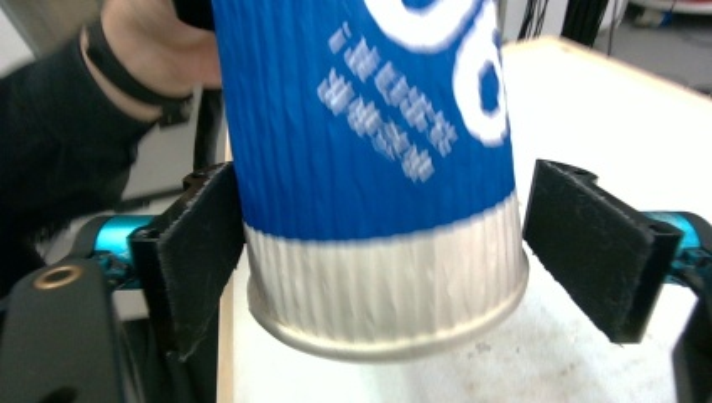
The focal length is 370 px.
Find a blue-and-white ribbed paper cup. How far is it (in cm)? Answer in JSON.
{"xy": [366, 104], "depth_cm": 7.7}
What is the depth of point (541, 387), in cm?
21.2
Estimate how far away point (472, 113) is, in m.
0.082
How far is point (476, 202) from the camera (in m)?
0.086
